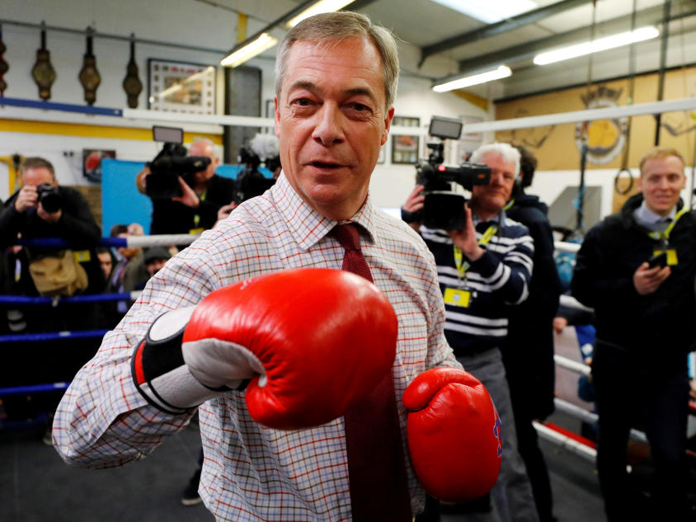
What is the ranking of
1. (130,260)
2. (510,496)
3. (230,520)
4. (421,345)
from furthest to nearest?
(130,260) → (510,496) → (421,345) → (230,520)

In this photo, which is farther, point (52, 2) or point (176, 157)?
point (52, 2)

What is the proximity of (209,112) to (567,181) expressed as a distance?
251 inches

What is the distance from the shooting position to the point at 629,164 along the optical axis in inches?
338

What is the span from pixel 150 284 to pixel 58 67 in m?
7.66

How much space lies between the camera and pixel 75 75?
706cm

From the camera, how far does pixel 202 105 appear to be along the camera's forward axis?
8.01 m

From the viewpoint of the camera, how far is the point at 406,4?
7612 mm

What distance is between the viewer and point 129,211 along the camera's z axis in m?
6.62

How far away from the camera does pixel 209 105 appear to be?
317 inches

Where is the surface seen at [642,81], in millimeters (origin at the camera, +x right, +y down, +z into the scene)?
(4725, -2885, 8466)

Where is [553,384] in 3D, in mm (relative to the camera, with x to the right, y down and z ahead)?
(851, 513, 2173)

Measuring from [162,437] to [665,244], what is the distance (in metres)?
2.09

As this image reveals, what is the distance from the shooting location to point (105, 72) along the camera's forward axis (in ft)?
23.8

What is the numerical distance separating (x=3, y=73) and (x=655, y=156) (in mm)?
7416

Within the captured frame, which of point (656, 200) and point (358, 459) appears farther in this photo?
point (656, 200)

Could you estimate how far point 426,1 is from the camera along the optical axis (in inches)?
298

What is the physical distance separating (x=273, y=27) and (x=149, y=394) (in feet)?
23.7

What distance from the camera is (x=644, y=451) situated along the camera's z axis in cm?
291

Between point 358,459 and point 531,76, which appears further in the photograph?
point 531,76

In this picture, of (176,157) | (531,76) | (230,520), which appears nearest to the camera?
(230,520)

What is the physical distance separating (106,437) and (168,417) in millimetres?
85

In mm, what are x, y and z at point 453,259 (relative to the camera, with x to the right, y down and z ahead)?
(402, -6, 1998)
